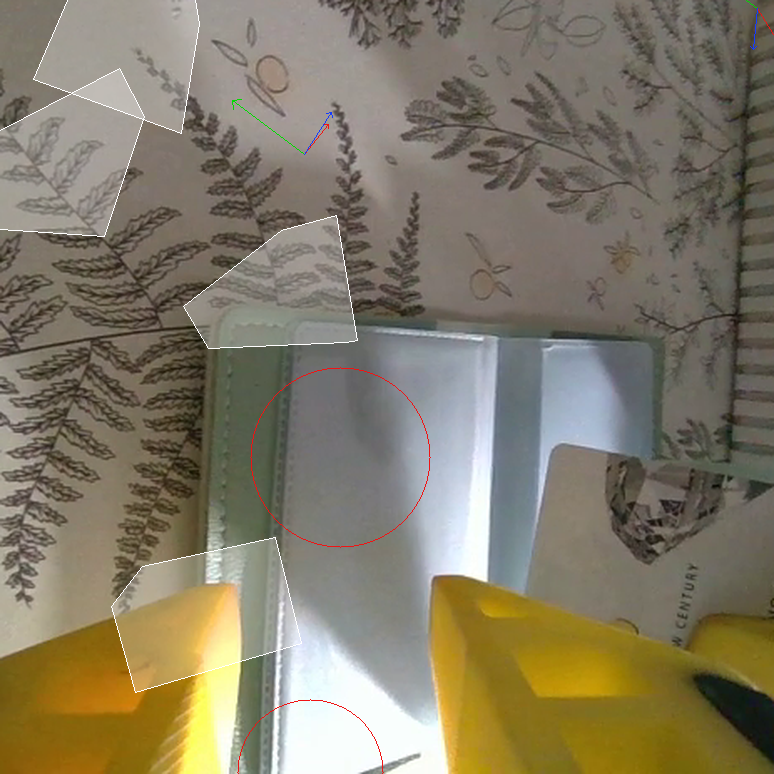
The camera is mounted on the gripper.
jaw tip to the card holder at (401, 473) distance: 5.2 cm
